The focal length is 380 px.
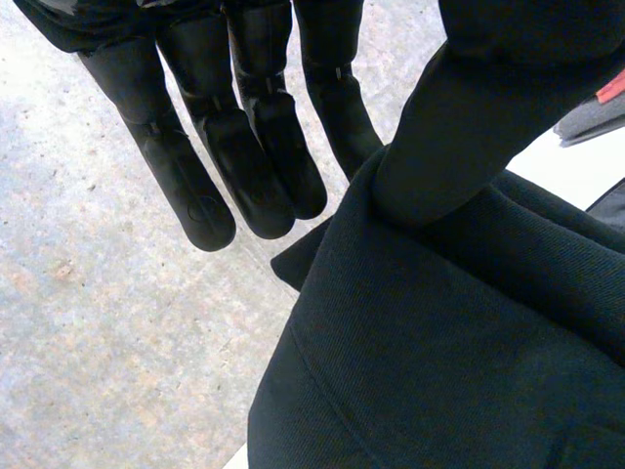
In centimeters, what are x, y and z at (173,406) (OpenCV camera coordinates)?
(-23.0, 27.7, 62.4)

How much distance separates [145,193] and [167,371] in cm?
30.2

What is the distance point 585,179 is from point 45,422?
2.795ft

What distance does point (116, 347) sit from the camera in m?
0.612

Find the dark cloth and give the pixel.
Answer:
[439, 342]

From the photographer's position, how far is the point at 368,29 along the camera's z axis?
2.815 feet

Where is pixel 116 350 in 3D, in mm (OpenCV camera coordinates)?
(-316, 181, 611)

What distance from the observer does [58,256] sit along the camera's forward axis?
1.981 ft

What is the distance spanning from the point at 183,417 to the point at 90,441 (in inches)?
5.35

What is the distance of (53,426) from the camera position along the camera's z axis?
571 mm

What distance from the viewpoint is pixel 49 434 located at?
1.862 feet

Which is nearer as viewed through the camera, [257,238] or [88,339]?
[88,339]

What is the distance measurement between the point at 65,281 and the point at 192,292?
0.195 m

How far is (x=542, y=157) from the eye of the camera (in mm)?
700

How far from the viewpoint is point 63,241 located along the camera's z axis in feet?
2.000

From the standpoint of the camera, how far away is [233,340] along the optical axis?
0.670m
